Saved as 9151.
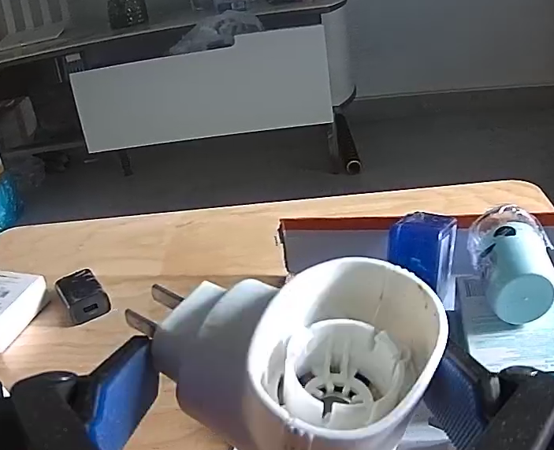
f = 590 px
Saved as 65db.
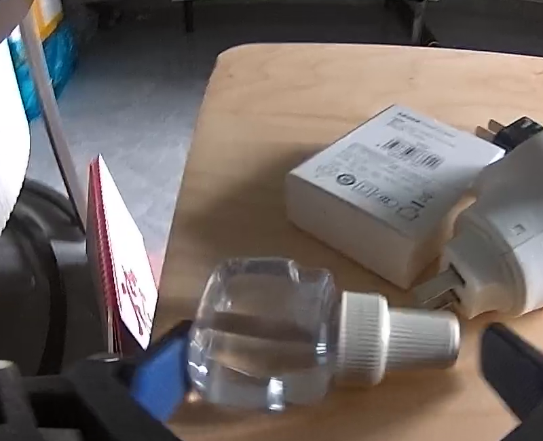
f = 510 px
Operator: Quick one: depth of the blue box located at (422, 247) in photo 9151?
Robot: 0.328 m
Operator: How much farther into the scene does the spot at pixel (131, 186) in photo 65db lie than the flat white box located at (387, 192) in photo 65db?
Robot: 0.645 m
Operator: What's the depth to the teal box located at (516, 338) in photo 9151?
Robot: 0.309 m
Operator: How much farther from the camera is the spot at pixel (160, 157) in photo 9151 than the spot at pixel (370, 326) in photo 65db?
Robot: 1.565 m
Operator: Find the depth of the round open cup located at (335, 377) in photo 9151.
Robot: 0.122 m
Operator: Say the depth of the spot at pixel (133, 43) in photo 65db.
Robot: 1.240 m
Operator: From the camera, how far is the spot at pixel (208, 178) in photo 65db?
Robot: 0.224 m
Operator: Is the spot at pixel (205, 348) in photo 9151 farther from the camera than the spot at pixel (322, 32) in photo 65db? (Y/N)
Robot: N
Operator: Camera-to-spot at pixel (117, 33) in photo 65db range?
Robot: 1.293 m
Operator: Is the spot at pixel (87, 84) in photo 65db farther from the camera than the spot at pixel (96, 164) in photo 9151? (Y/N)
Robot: N
